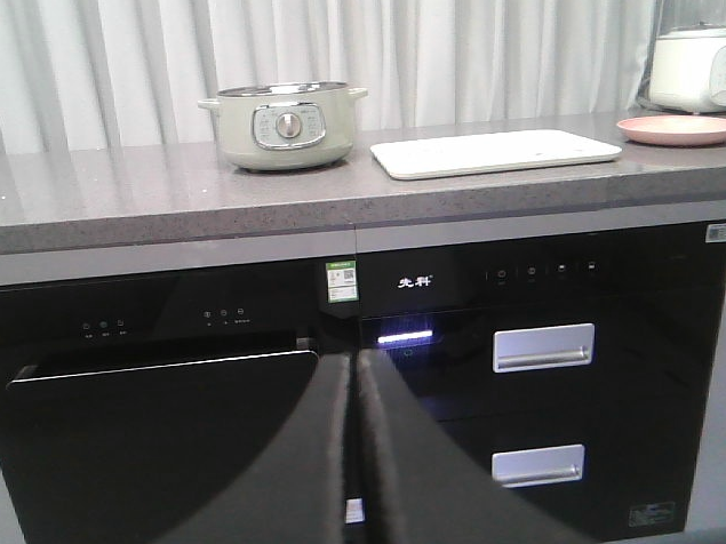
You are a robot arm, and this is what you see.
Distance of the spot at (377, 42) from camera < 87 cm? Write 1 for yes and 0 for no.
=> 0
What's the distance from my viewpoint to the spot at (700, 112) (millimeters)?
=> 1164 mm
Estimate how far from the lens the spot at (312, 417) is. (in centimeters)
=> 8.9 cm
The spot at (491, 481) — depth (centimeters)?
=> 7.2 cm
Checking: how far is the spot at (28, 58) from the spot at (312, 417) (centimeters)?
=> 149.8 cm
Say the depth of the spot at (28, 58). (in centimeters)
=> 127.1 cm
